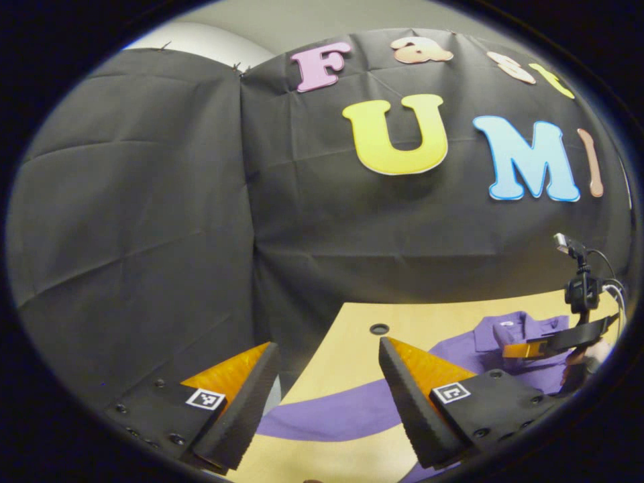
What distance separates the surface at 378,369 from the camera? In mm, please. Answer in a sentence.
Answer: Relative to the camera, the surface at 378,369 sits at a depth of 406 millimetres.
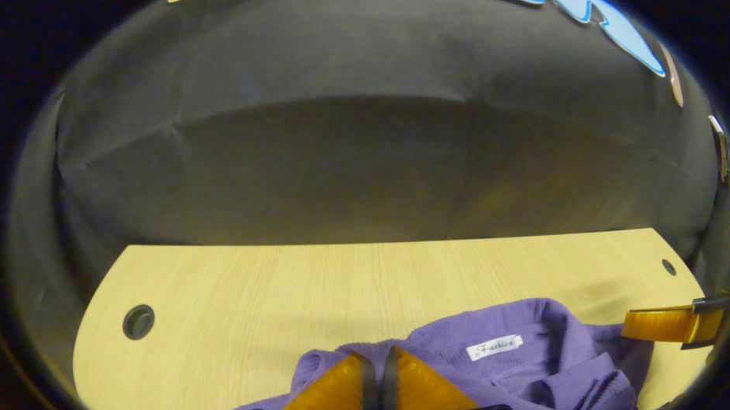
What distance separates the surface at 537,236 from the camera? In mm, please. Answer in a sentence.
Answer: Relative to the camera, the surface at 537,236 sits at a depth of 294 millimetres.
